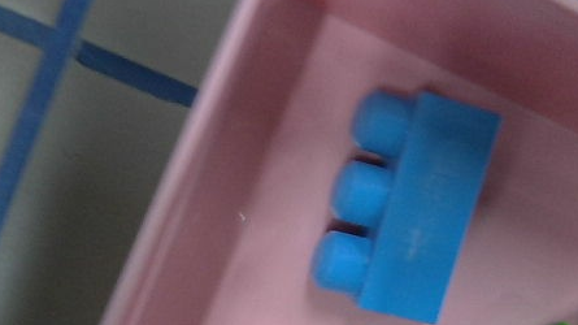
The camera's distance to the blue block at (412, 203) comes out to 25.5 centimetres.
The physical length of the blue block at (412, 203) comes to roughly 9.4 centimetres.
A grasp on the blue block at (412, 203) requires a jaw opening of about 6.0 centimetres.
